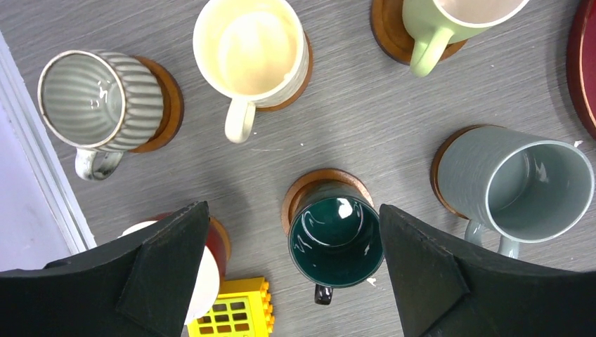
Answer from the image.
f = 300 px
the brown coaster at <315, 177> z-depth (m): 0.348
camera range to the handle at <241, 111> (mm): 267
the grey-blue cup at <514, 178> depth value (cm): 33.8
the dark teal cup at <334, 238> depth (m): 0.353
